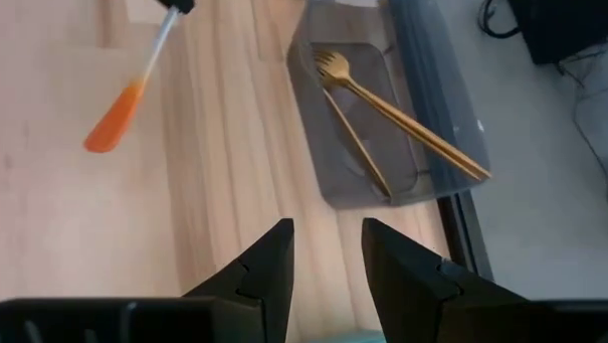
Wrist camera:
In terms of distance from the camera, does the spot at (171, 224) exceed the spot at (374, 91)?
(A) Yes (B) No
(B) No

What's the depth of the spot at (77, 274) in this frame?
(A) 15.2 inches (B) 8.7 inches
(B) 8.7 inches

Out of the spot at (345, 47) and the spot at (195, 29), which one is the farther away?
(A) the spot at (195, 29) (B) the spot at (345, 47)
(B) the spot at (345, 47)

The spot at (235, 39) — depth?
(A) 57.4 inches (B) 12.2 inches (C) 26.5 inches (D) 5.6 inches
(B) 12.2 inches

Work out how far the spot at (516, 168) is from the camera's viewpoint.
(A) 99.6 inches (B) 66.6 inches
(B) 66.6 inches

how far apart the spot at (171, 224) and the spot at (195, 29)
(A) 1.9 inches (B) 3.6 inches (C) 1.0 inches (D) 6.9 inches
(D) 6.9 inches

